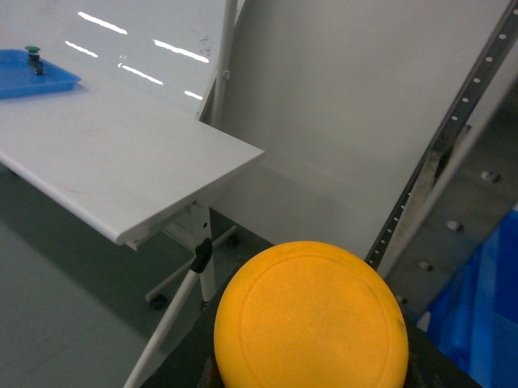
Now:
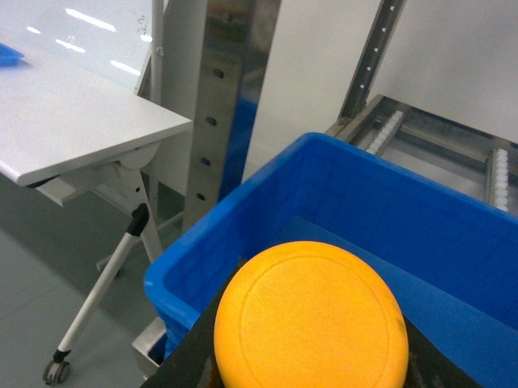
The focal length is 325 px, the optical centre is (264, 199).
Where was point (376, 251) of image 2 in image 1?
out of view
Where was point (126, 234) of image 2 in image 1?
[190, 272]
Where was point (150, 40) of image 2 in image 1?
[215, 62]
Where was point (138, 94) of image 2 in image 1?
[200, 119]
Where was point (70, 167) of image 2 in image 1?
[163, 218]
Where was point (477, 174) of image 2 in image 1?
out of view
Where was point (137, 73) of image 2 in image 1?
[200, 97]
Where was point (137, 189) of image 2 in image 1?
[205, 225]
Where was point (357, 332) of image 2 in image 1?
on the gripper
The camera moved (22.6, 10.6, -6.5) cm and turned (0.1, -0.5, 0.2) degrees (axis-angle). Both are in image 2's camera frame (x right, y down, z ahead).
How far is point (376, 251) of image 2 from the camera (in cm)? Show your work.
Same point in image 1: out of view, so can't triangulate
Depth by eye: about 50.0 cm
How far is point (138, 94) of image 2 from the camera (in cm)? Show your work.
Same point in image 1: (200, 119)
Lens distortion: small
With the camera's turn undone = (200, 119) rotated by (-0.1, 0.5, -0.2) degrees = (203, 120)
Disparity in x = 203 - 138 = 65 px
Pixels from centre = 203 - 264 = -61 px
Depth = (focal length * move right - pixels from centre * move ahead) / disparity = (325 * 22.6 - (-61) * (-6.5)) / 65 = (7345 - 396.5) / 65 = 6948.5 / 65 = 106.9 cm
